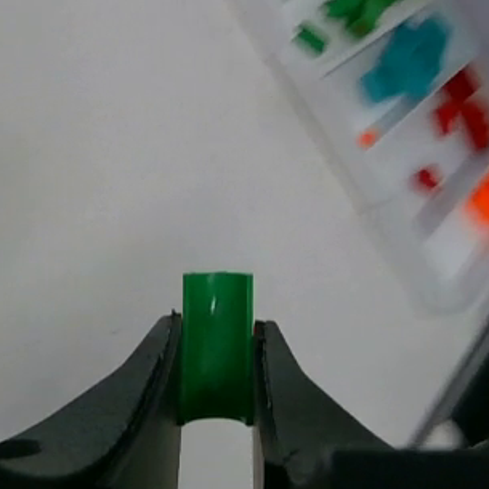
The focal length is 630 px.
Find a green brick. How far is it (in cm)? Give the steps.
Position in the image: (217, 375)
Edges: (214, 273), (214, 417)
Apparent size = 417 - 273 = 144 px
True size ~ 3.1 cm
Distance from the camera = focal length * true size / apparent size = 630 * 3.1 / 144 = 13.6 cm
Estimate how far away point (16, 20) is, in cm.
43.2
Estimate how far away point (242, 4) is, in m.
0.556
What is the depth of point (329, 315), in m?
0.548
